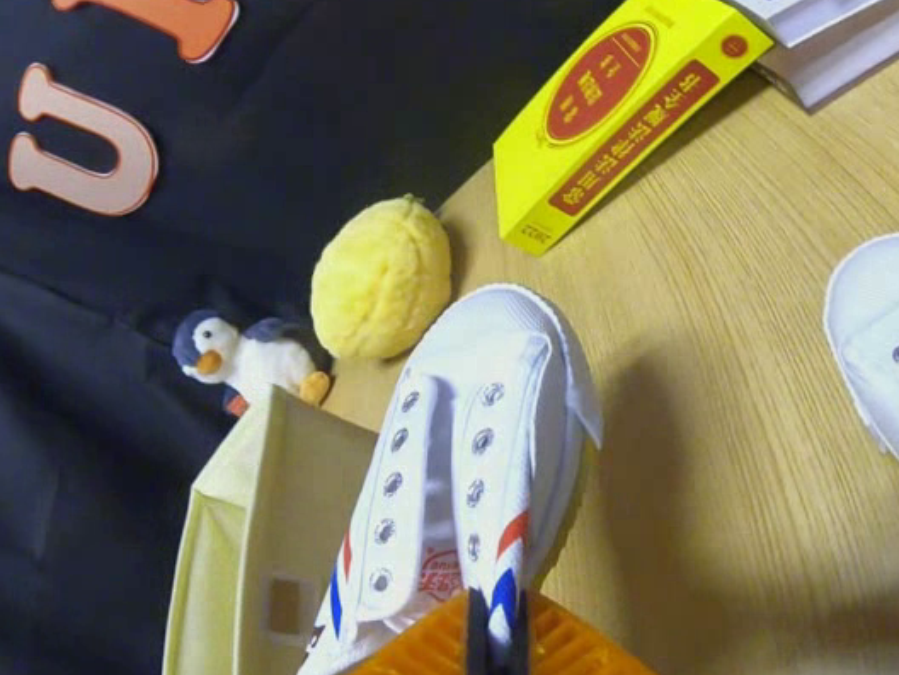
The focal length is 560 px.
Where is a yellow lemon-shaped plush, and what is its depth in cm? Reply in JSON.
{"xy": [382, 285], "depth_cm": 49.4}
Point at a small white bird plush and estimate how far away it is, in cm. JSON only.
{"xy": [252, 357], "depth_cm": 68.5}
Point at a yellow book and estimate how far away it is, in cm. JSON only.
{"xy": [676, 41], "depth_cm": 31.1}
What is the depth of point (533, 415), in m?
0.155
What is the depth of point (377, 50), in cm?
57.8
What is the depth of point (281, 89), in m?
0.620
